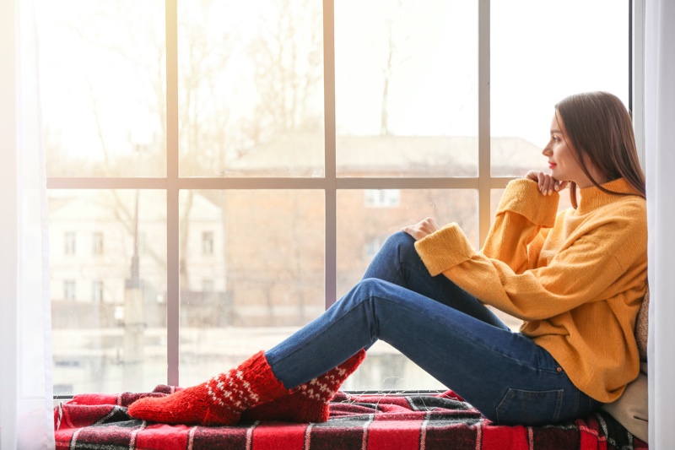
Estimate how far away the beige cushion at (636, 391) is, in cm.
333.3
